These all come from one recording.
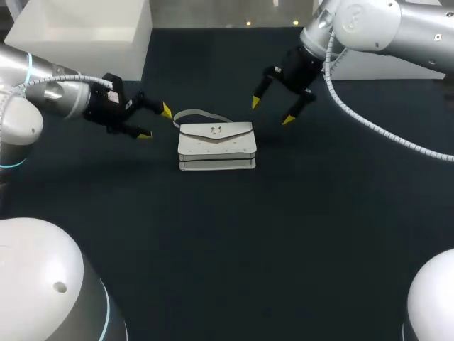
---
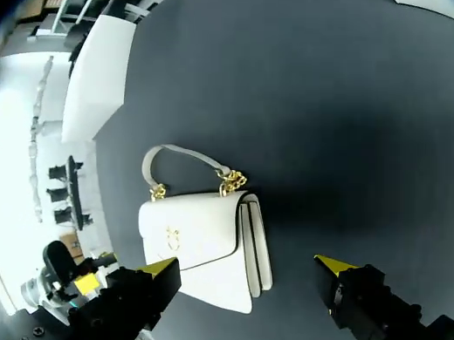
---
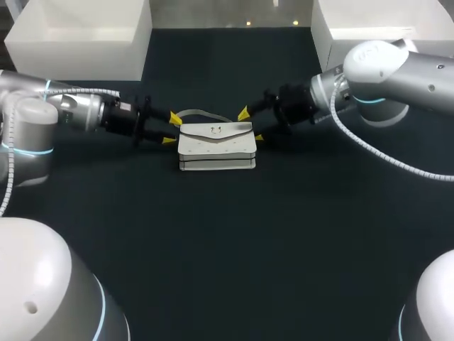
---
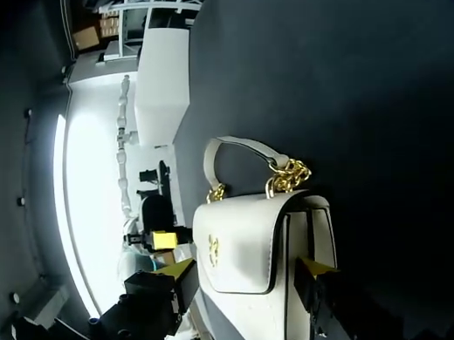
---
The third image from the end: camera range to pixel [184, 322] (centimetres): 33.3
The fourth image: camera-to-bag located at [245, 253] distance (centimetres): 11.0
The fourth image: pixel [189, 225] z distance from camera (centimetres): 58.3
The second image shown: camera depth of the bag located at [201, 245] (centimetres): 18.2
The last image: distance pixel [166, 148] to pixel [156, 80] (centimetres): 269.3
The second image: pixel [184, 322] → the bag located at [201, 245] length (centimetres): 33.8
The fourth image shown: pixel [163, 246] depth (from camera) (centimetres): 23.7
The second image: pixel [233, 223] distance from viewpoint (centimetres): 16.3
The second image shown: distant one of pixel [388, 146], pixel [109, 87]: pixel [109, 87]
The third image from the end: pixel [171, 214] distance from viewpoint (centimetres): 21.9
